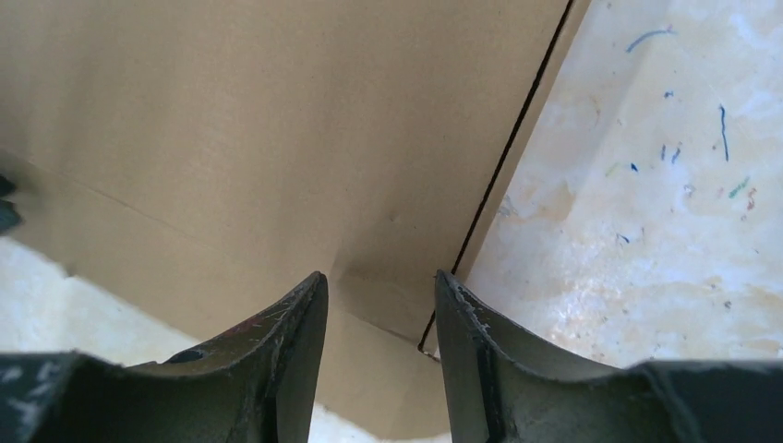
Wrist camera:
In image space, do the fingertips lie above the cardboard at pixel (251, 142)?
No.
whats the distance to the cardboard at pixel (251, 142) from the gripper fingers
Estimated at 7.9 centimeters.
